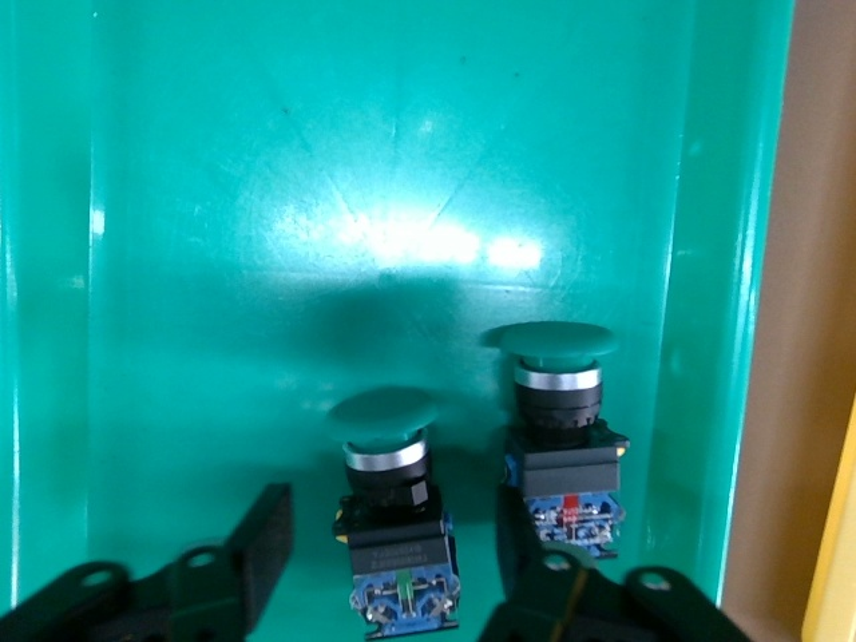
- how much left or right till im lined up with the green tray at [403, 202]
(in centimetres) Just the number. Count left as positive.
= -0.1
- camera view, up or down, to get the fingers pointed at the green tray at [403, 202]
= up
- After going 8 cm forward, am I still short of the green tray at [403, 202]?
= no
